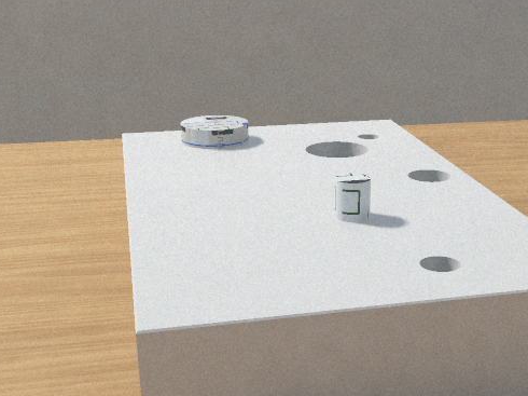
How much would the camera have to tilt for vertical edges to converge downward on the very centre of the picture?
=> approximately 72 degrees
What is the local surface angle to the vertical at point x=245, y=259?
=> approximately 90 degrees
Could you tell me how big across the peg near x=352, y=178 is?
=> approximately 1 centimeter
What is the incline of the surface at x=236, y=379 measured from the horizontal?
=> approximately 90 degrees
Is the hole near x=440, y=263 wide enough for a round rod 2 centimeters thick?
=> no
